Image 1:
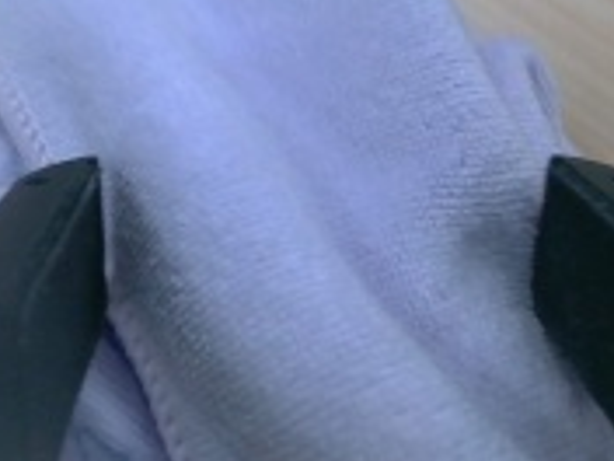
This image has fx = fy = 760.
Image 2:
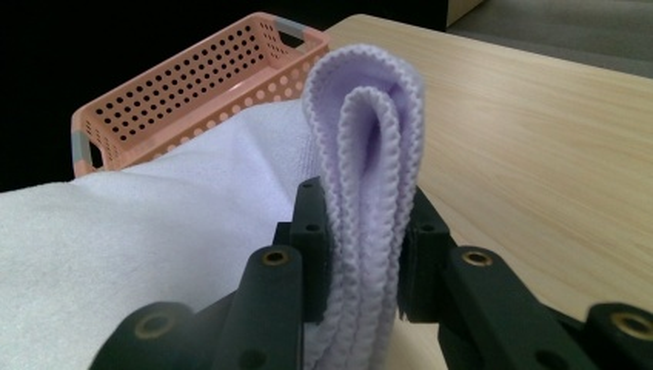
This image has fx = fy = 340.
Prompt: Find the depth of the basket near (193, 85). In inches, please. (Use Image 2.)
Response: 20 inches

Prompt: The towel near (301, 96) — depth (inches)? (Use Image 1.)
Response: 6 inches

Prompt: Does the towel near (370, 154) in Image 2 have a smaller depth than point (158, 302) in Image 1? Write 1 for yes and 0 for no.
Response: 1

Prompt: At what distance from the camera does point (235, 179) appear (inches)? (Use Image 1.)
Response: 4 inches

